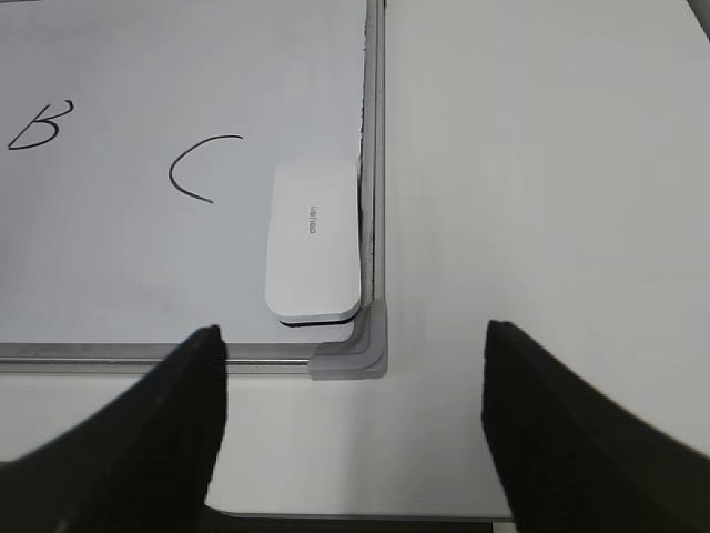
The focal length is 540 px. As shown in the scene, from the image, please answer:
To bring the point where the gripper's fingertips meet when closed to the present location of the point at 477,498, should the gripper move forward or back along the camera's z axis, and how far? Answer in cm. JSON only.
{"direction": "forward", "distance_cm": 18.0}

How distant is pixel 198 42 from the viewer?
1.809ft

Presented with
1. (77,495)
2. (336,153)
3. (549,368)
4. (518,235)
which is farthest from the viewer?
(336,153)

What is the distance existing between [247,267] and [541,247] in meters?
0.21

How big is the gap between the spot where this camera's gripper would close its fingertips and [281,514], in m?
0.23

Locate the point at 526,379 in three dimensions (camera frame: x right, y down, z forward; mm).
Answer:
(29, 23, 94)

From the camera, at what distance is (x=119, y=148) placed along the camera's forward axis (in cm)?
47.0

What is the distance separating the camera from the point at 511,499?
103 millimetres

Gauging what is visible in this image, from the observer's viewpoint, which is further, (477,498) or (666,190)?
(666,190)

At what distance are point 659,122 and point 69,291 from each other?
18.73 inches

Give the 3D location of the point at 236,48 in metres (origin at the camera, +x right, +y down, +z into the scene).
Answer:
(-0.119, -0.196, 0.541)

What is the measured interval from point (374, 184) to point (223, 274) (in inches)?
5.28

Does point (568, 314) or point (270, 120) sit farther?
point (270, 120)

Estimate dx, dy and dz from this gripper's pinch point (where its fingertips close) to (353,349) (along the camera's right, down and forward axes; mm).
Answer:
(-1, 39, 220)

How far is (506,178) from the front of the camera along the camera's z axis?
43.0 centimetres

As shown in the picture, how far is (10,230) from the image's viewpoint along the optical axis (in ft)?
1.40

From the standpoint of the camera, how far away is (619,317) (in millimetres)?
355

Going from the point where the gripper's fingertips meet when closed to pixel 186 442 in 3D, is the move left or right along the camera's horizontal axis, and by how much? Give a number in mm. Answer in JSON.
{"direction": "left", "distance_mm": 28}

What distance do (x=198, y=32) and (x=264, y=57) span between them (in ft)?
0.29

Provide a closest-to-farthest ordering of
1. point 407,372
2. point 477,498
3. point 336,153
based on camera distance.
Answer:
point 477,498, point 407,372, point 336,153

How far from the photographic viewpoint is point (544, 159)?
1.438 ft

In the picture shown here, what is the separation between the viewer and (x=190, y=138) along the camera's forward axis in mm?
471

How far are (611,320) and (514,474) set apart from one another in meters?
0.29

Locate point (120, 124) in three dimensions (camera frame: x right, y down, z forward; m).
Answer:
(-0.211, -0.108, 0.488)

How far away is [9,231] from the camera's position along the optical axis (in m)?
0.42

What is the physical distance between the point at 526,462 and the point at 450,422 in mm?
241

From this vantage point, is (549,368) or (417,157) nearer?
(549,368)
